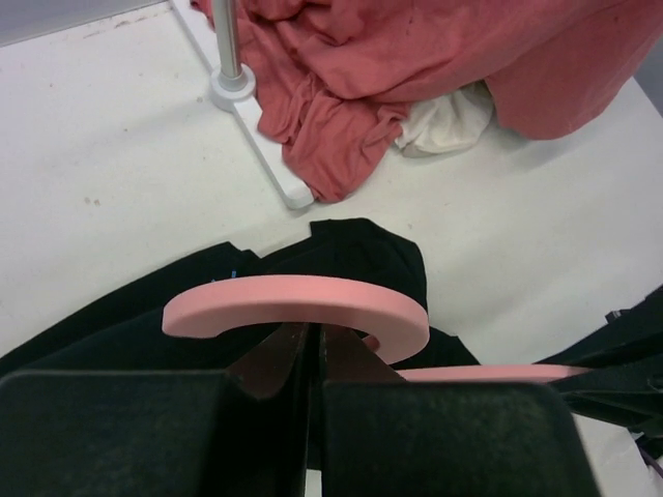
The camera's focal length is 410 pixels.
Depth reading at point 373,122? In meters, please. Approximately 0.53 m.
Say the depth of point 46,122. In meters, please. Its depth is about 0.49 m.
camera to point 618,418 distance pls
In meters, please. Around 0.24 m.
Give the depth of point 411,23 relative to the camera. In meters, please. Roughly 0.49 m from the viewpoint.
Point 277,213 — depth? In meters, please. About 0.50 m from the camera.
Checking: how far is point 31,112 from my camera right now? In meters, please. Point 31,112 sits about 0.49 m away.
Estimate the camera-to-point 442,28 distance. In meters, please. It's about 0.46 m away.
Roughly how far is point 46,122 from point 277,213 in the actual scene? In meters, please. Roughly 0.30 m.
